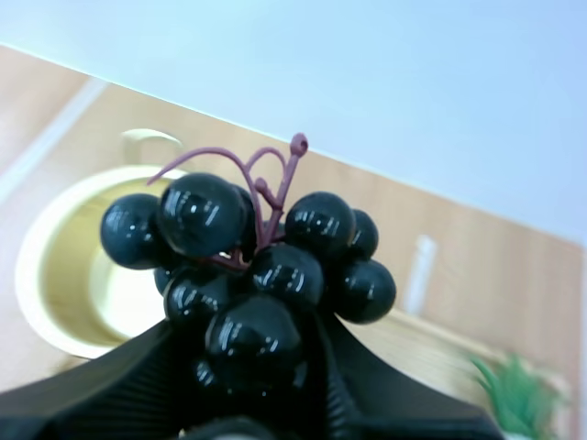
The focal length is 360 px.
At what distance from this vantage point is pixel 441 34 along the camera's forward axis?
247 mm

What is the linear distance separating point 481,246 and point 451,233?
33mm

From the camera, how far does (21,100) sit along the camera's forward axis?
1.527 feet

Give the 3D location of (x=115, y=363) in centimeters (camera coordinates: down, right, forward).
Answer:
(2.9, -3.8, 7.4)

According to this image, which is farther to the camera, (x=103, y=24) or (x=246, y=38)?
(x=103, y=24)

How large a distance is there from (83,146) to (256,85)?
9.14 inches

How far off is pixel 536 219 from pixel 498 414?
0.19m

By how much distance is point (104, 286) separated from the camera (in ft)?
0.92

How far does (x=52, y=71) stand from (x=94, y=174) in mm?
202

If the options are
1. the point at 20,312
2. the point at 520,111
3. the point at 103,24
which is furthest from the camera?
the point at 103,24

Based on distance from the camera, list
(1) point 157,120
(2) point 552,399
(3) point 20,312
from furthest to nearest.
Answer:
(1) point 157,120, (3) point 20,312, (2) point 552,399

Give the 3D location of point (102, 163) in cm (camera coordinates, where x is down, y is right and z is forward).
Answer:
(-7.1, -23.0, 42.1)

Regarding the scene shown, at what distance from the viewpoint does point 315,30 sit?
288mm

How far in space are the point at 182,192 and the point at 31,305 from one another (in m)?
0.25

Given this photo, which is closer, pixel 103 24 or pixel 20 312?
pixel 20 312

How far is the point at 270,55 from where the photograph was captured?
0.33 m

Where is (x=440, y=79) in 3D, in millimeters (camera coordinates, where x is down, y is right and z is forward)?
(-112, 112, 276)

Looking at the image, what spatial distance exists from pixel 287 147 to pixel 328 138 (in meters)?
0.06

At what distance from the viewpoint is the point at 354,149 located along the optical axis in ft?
1.29

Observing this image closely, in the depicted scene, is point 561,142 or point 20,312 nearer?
point 561,142

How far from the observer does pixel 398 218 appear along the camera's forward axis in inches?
15.50

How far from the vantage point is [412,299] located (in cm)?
35.3

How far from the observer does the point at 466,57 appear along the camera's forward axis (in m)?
0.25
